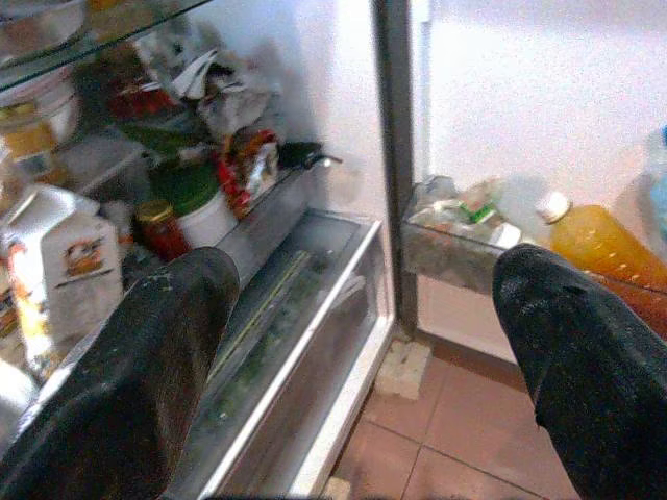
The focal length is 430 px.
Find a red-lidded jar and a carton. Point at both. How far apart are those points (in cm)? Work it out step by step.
Red-lidded jar: at (161, 229), depth ≈ 49.5 cm
Carton: at (60, 247), depth ≈ 38.7 cm
Gap across the image ≈ 5.1 cm
Depth gap = 49.5 - 38.7 = 10.8 cm
Straight-line distance = √(gap across the image² + depth gap²) = √(5.1² + 10.8²) = 11.9 cm
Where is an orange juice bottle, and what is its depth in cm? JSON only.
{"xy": [587, 234], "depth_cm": 43.6}
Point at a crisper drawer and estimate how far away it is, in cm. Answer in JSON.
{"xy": [309, 323], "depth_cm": 60.8}
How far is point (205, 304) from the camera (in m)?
0.08
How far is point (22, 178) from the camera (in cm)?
39.3
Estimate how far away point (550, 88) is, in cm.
45.9
